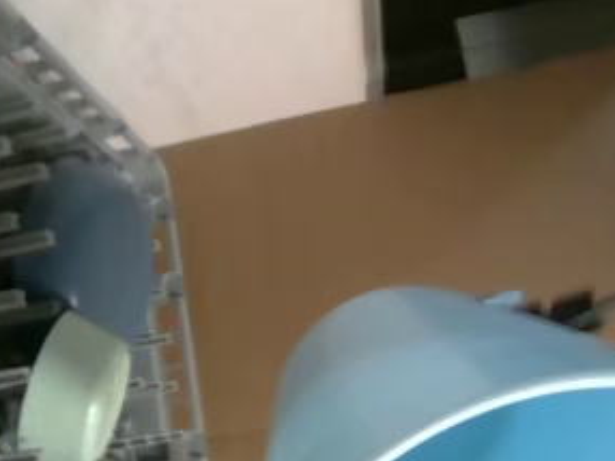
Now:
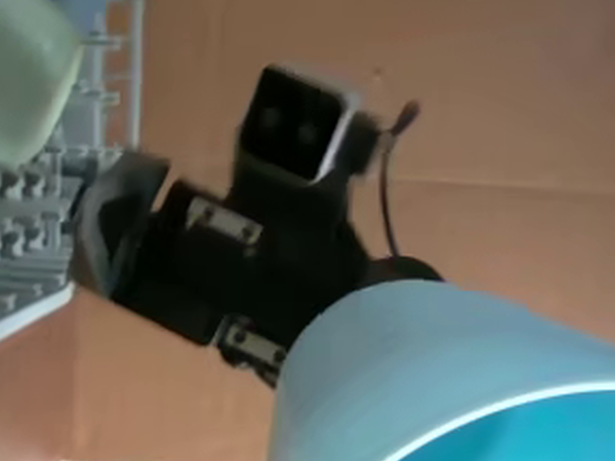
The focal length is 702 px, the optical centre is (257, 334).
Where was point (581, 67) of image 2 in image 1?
[601, 257]
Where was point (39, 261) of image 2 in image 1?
out of view
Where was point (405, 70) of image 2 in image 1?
hidden
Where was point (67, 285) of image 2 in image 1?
out of view
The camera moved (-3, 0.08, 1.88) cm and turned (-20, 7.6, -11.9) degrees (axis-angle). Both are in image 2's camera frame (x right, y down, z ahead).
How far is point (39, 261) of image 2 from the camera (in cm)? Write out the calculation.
Match in image 1: out of view, so can't triangulate
Depth ≈ 70.0 cm
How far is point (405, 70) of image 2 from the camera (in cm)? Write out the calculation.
Match in image 1: hidden, so can't triangulate
Depth ≈ 84.8 cm
